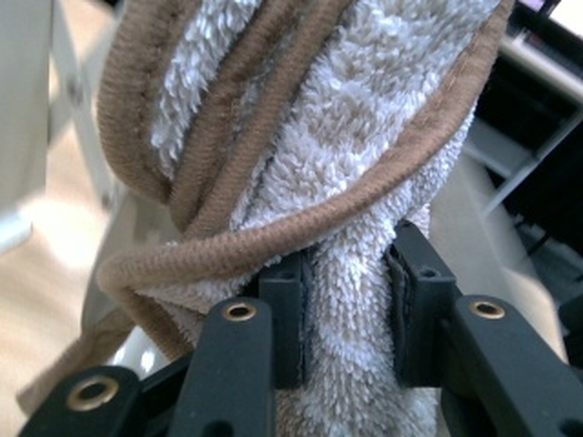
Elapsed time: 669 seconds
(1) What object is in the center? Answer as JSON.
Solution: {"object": "towel"}
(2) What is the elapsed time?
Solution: The elapsed time is 669 seconds.
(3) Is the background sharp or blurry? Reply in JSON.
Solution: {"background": "blurry"}
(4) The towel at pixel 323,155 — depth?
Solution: approx. 8.0 centimetres
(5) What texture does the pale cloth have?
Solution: The pale cloth has a fluffy, looped pile texture.
